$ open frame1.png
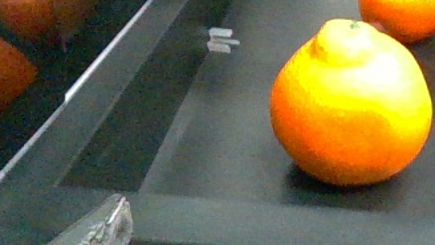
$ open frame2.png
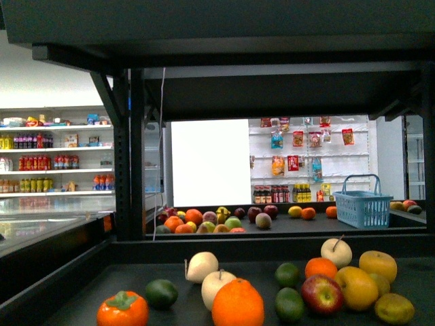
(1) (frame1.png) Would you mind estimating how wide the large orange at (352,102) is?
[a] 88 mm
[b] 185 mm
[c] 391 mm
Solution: [a] 88 mm
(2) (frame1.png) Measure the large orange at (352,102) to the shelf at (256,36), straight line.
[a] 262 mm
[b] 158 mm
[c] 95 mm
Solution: [a] 262 mm
